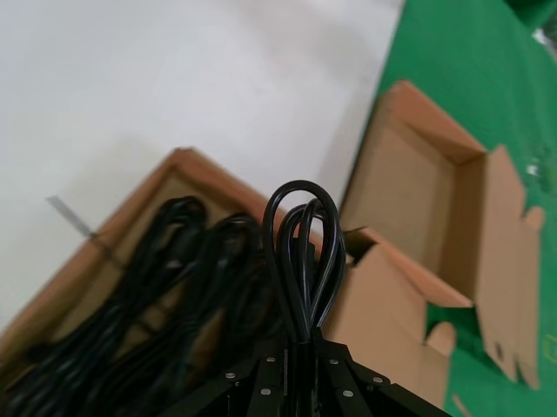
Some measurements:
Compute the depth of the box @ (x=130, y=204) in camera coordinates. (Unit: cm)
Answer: 25.1 cm.
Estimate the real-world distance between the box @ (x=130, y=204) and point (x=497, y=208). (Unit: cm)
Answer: 48.9 cm.
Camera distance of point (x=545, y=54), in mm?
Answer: 833 mm.
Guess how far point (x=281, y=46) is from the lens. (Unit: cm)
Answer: 42.3 cm.
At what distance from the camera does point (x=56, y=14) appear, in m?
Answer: 0.296 m.
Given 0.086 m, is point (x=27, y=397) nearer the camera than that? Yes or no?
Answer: No.
